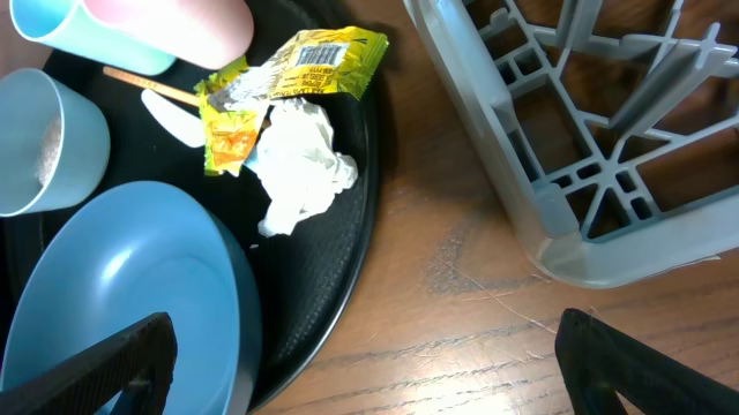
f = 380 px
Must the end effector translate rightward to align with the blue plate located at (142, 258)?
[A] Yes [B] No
[B] No
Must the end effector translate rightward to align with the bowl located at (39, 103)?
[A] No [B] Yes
[A] No
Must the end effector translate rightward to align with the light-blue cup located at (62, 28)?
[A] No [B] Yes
[A] No
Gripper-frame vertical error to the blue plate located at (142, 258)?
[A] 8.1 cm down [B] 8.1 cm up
[A] 8.1 cm down
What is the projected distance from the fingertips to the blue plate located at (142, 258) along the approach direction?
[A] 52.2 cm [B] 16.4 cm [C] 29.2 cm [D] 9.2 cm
[B] 16.4 cm
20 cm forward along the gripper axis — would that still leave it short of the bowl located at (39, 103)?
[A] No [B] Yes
[B] Yes
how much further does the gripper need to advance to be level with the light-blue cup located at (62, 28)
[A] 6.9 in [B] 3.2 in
[A] 6.9 in
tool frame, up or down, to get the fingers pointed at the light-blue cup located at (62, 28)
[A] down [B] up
[B] up
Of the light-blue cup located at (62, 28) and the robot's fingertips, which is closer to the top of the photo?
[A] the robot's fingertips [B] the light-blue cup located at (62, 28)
[B] the light-blue cup located at (62, 28)
